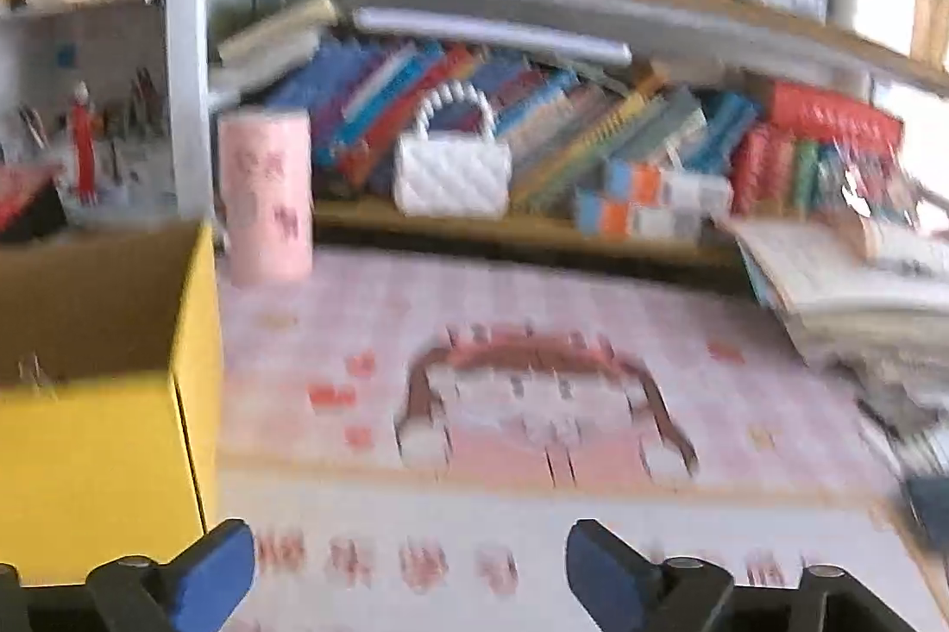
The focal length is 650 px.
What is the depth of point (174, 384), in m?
0.249
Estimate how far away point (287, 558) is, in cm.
32.4
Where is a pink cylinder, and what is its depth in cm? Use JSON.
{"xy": [264, 144], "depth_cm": 54.6}
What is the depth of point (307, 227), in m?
0.615
